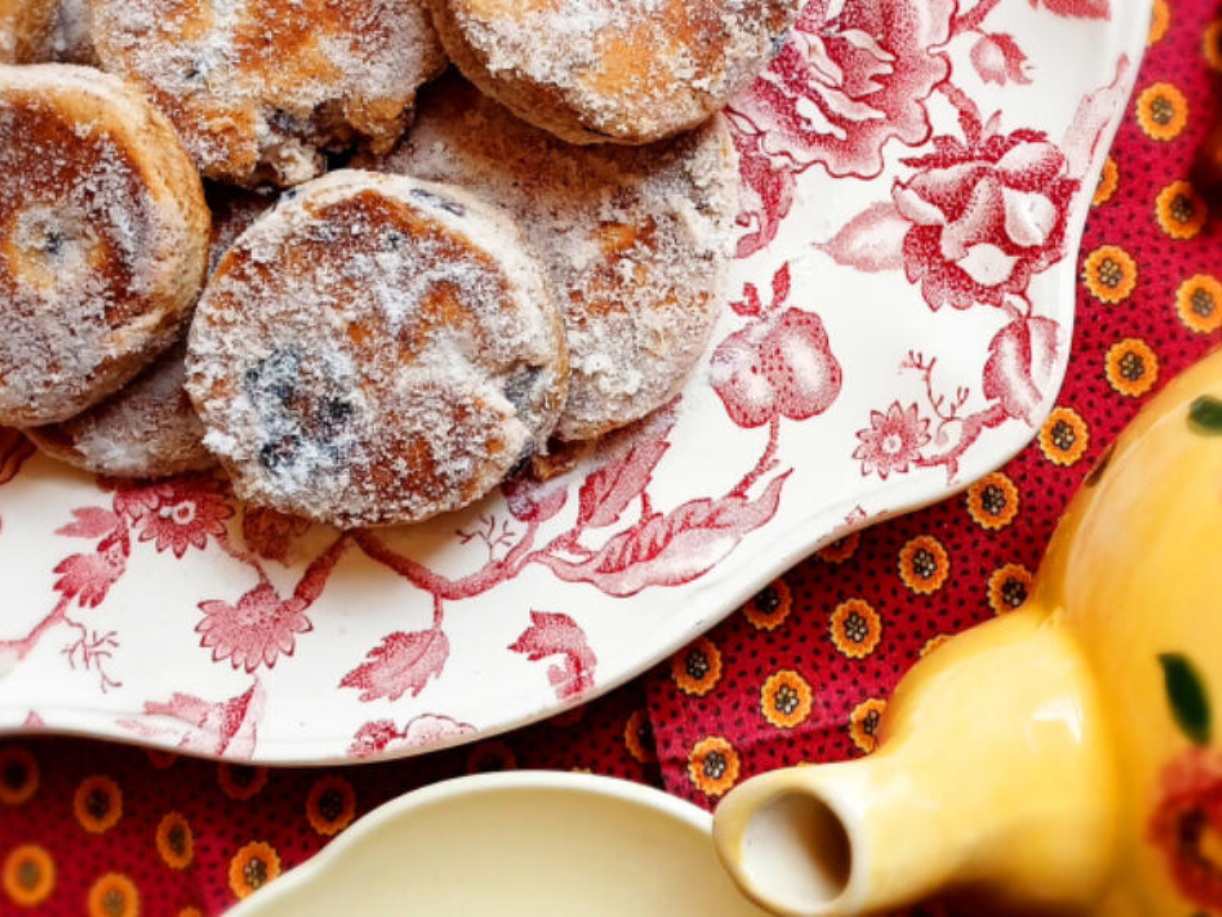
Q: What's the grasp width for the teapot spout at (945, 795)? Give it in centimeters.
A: 3.1 centimeters
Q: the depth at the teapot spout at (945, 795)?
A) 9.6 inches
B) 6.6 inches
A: A) 9.6 inches
